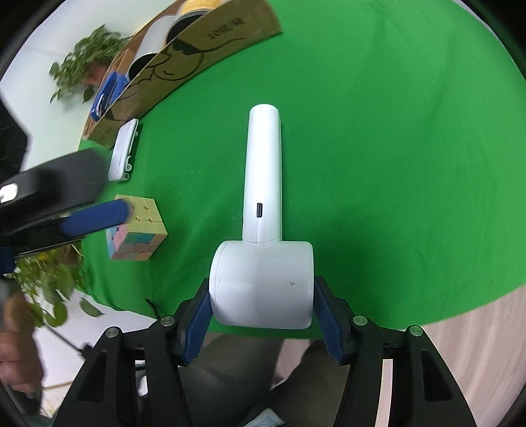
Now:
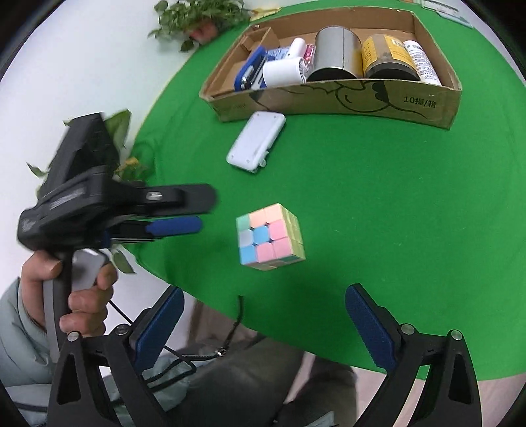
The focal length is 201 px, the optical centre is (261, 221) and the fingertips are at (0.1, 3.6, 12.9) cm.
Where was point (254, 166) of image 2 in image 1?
[122, 173]
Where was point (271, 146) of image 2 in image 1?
[131, 150]
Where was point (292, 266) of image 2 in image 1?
[164, 246]
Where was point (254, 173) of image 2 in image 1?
[128, 179]
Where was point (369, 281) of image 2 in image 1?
[225, 227]
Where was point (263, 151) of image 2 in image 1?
[125, 157]
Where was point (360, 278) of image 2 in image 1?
[221, 229]
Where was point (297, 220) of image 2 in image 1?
[153, 201]
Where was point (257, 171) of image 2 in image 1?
[129, 177]
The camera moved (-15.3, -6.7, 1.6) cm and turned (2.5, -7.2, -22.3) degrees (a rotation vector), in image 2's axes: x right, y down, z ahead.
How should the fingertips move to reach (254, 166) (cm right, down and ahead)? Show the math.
In image 1: (122, 173)
Lens distortion: too large to triangulate
Estimated depth: about 30.6 cm
Right of the camera = (x - centre x) * depth / focal length = (254 - 261) * 30.6 / 201 = -1.1 cm
Down from the camera = (y - centre y) * depth / focal length = (166 - 221) * 30.6 / 201 = -8.4 cm
Offset = (right, down, depth) - fingertips = (-1.1, -8.4, 30.6) - (0.1, 3.6, 12.9) = (-1.2, -12.0, 17.7) cm
Would the fingertips close on that exact spot? no
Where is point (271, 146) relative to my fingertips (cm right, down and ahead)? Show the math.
In image 1: (131, 150)
Lens distortion: too large to triangulate
Estimated depth: about 32.3 cm
Right of the camera: about 1.7 cm
Down from the camera: about -12.6 cm
Offset = (right, down, depth) - fingertips = (1.7, -12.6, 32.3) - (0.1, 3.6, 12.9) = (1.6, -16.2, 19.4) cm
Would the fingertips close on that exact spot? no
